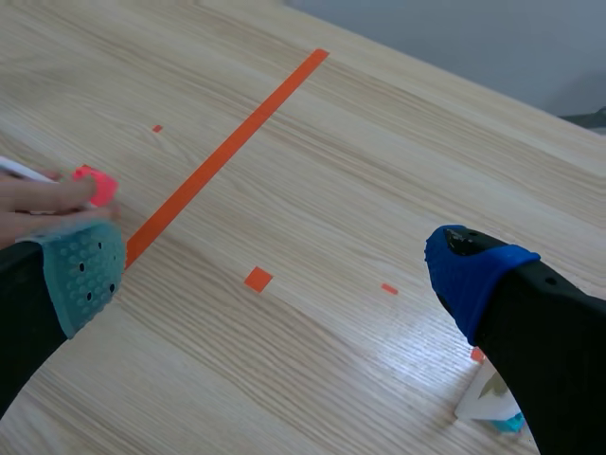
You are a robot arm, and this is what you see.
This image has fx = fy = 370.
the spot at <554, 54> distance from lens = 116 cm
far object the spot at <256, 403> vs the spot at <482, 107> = the spot at <482, 107>
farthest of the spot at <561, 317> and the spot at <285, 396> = the spot at <285, 396>
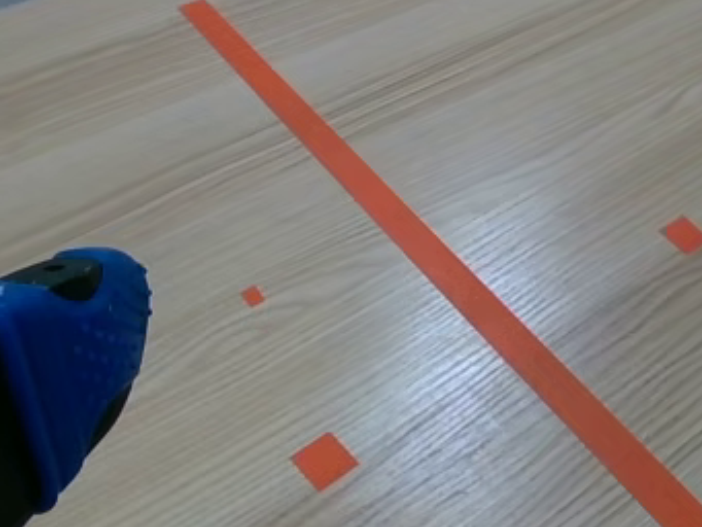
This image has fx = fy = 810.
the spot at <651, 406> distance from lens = 34 cm
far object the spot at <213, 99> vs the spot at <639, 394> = the spot at <213, 99>
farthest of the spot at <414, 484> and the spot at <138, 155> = the spot at <138, 155>
